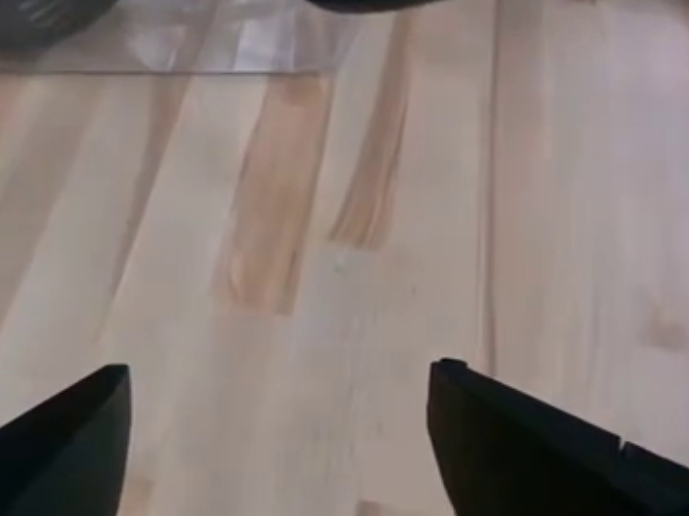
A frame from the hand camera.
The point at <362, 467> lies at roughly 28.7 centimetres from the camera.
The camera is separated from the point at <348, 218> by 35.4 centimetres.
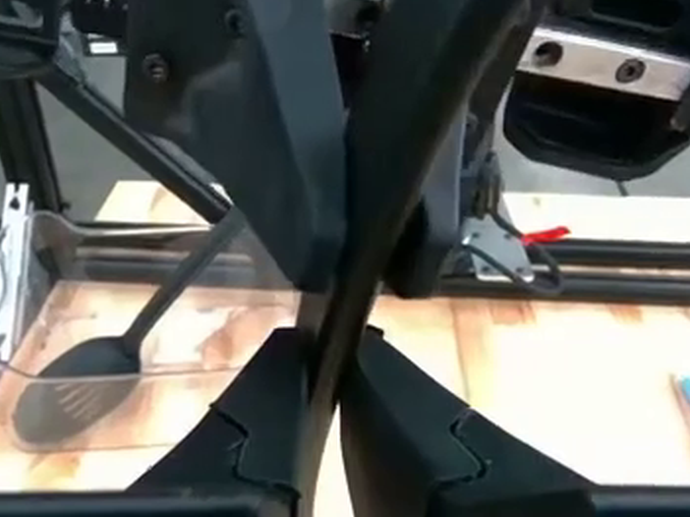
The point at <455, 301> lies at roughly 58.7 centimetres from the camera.
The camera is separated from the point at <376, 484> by 7.7 centimetres.
